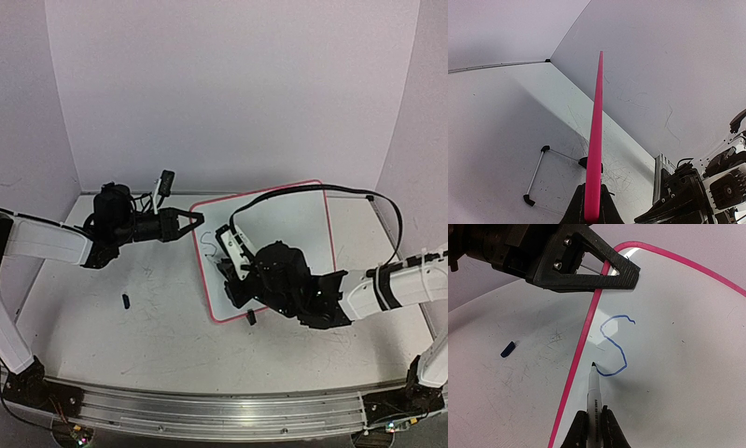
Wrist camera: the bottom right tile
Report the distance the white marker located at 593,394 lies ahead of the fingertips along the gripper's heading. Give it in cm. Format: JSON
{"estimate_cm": 1.5}
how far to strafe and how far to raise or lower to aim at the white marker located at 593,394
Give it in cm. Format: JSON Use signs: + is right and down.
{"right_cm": -0.2, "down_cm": -0.5}
